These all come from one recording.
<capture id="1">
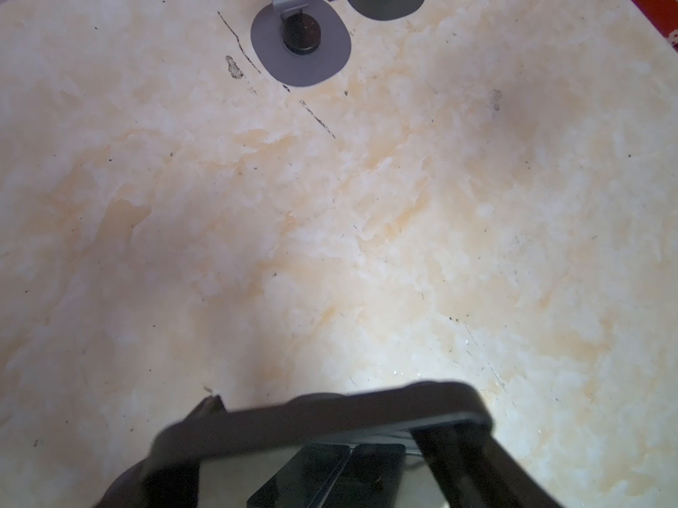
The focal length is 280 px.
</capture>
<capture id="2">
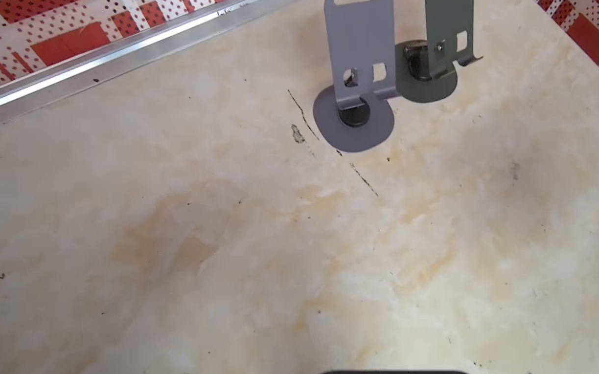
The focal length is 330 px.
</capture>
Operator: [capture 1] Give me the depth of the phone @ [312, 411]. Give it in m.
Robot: Estimated at 0.057 meters.
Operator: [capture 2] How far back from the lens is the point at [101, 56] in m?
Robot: Somewhere near 0.418 meters.
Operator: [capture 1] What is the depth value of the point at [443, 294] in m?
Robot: Depth: 0.233 meters.
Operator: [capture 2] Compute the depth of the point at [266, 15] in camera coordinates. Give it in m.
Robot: I'd estimate 0.418 meters.
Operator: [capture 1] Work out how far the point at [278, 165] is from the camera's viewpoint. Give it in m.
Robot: That's 0.229 meters.
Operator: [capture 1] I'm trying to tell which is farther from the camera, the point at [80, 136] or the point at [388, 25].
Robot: I'd go with the point at [388, 25].
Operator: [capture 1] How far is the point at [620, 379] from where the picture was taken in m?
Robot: Depth: 0.244 meters.
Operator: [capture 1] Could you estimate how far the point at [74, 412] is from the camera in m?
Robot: About 0.185 meters.
